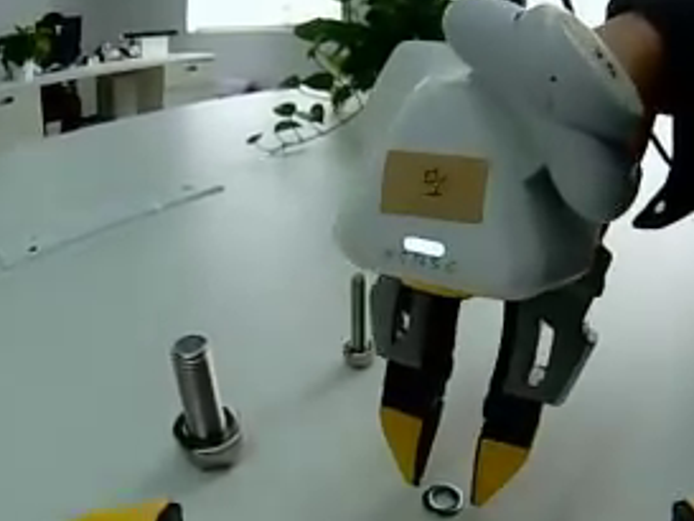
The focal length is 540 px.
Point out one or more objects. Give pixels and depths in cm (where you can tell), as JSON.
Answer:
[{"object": "large upright bolt", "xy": [199, 397], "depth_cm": 24.0}, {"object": "thinner bolt", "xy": [359, 324]}]

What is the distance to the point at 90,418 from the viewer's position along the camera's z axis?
281mm

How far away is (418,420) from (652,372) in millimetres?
210

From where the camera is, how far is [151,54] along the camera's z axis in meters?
3.40

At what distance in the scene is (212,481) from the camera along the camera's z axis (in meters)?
0.25

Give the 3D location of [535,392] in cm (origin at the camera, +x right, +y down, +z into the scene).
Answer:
(7.0, 5.0, 19.0)

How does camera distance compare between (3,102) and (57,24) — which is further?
(57,24)

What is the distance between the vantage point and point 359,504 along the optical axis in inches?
9.26

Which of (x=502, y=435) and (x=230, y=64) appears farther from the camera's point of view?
(x=230, y=64)

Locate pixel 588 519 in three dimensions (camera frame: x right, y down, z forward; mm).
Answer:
(113, 125, 218)

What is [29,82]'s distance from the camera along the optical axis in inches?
95.83

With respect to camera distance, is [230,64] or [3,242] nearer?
[3,242]

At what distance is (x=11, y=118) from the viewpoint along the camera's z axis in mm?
2379

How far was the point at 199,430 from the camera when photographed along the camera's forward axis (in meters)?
0.25

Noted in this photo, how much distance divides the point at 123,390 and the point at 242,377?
0.08 m

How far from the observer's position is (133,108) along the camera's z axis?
127.21 inches

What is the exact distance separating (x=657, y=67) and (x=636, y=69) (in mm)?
12

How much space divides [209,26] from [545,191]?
4521 millimetres
